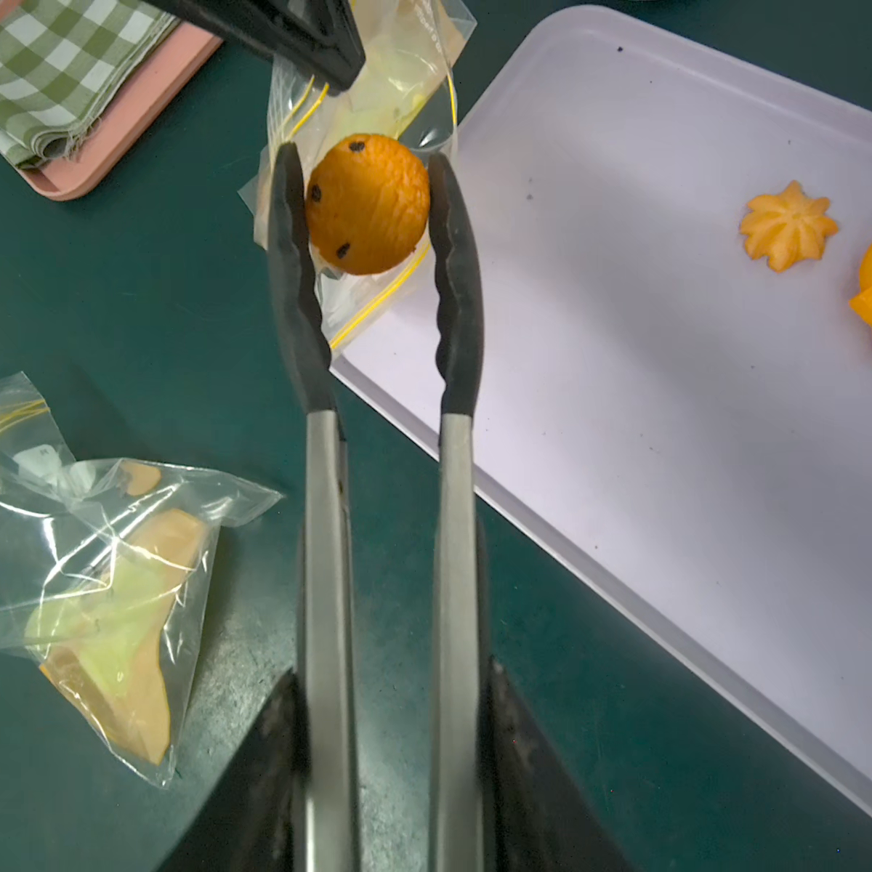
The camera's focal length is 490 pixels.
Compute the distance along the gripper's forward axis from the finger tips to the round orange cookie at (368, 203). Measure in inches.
2.6 inches.
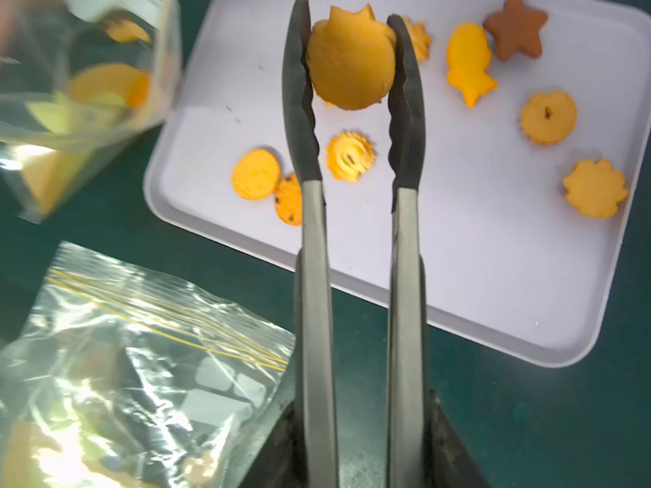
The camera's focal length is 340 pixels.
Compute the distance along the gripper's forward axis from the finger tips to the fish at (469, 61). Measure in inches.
9.4 inches.
